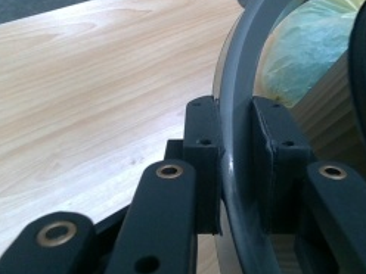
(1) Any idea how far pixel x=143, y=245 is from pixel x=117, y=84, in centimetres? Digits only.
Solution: 38.4
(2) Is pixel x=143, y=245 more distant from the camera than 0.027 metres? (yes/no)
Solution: yes
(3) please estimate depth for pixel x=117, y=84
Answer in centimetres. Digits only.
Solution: 42.4
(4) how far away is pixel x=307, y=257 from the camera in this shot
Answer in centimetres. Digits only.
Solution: 7.5
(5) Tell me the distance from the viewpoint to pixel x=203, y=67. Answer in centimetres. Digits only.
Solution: 46.0
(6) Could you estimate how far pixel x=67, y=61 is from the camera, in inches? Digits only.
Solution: 16.6
